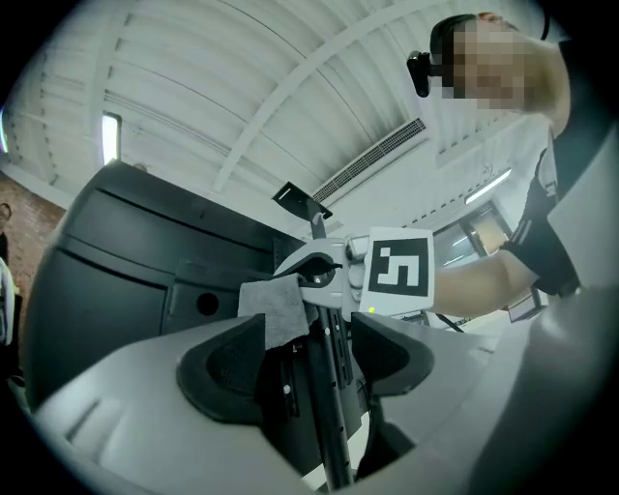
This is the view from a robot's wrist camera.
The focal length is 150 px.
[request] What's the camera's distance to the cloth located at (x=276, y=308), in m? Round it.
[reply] In this image, the depth of the cloth located at (x=276, y=308) is roughly 0.18 meters.
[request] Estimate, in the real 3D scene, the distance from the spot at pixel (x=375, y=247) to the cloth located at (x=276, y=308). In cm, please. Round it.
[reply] The vector from the spot at pixel (x=375, y=247) to the cloth located at (x=276, y=308) has a length of 14 centimeters.
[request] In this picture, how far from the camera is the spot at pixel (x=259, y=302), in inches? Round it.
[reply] Measured from the camera, the spot at pixel (x=259, y=302) is 7 inches away.
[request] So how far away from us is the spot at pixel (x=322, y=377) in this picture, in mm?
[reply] In this image, the depth of the spot at pixel (x=322, y=377) is roughly 189 millimeters.
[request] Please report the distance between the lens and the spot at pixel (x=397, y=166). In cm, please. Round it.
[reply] The spot at pixel (x=397, y=166) lies at roughly 129 centimeters from the camera.
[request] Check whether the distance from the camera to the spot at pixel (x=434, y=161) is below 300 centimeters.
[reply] Yep.
